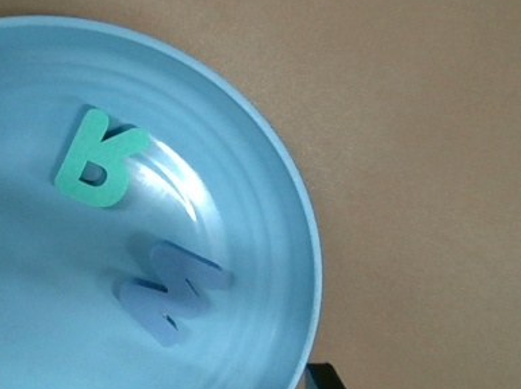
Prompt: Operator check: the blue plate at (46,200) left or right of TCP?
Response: left

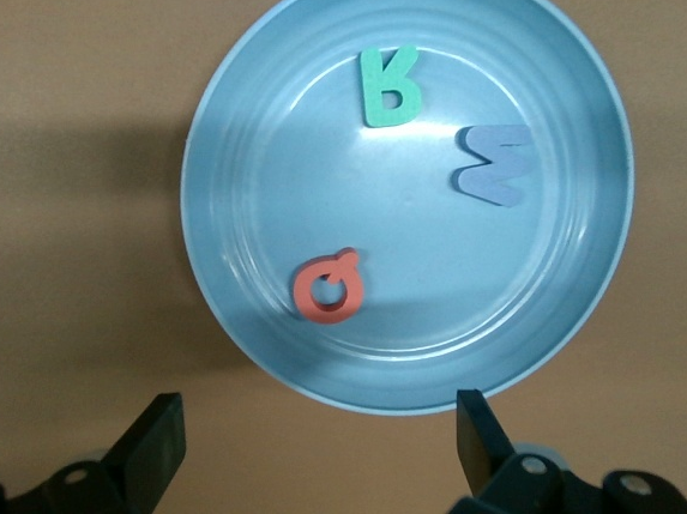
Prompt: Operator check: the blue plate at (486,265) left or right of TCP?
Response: right

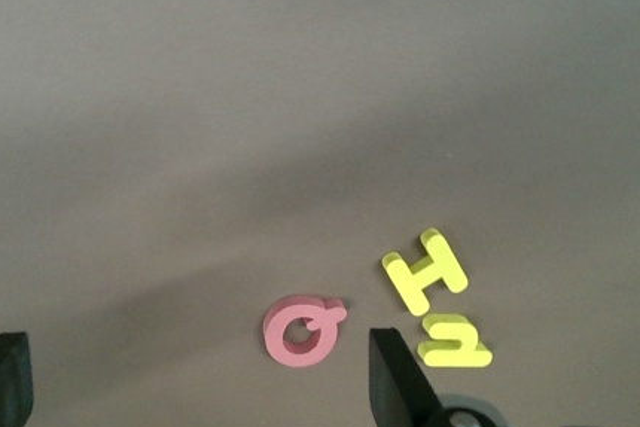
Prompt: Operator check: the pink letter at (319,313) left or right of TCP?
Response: right

